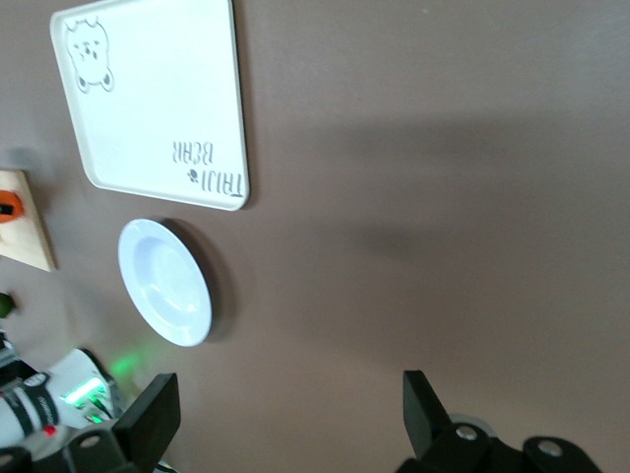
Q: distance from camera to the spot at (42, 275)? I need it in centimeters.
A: Close to 98 cm.
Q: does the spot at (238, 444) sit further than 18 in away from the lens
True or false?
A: True
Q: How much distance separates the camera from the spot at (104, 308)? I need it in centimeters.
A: About 84 cm.
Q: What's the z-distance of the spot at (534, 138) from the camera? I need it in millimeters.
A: 300 mm.
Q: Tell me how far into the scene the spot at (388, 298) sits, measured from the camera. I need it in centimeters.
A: 42 cm from the camera.
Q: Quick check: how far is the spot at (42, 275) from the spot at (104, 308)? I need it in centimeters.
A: I get 29 cm.
